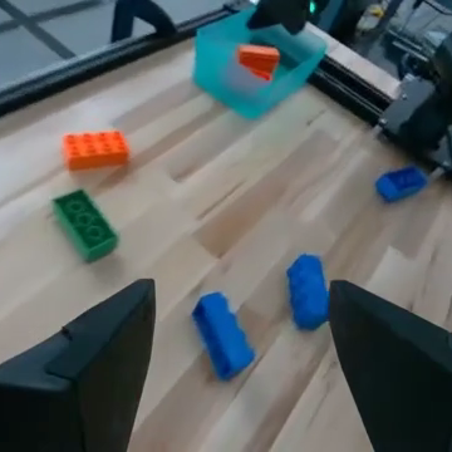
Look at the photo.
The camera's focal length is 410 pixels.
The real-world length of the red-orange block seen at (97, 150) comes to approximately 6.4 cm.
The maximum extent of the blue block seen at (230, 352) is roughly 6.6 cm.
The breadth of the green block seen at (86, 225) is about 3.4 cm.
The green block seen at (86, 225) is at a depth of 36.1 cm.
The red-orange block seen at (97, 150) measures 3.7 cm across.
